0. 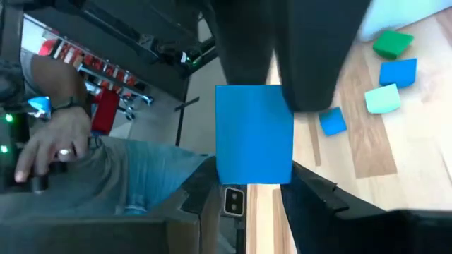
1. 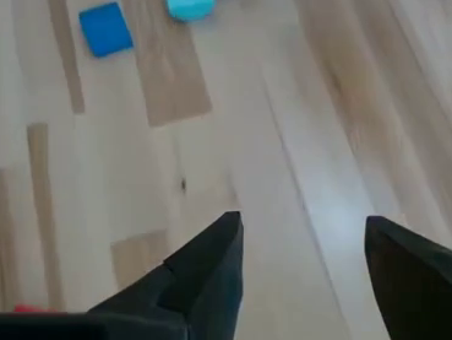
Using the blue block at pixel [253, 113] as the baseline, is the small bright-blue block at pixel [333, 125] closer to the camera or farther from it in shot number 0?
Farther

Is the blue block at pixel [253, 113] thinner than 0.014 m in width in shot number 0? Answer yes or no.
No

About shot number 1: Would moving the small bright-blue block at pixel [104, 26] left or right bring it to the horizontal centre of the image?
Right

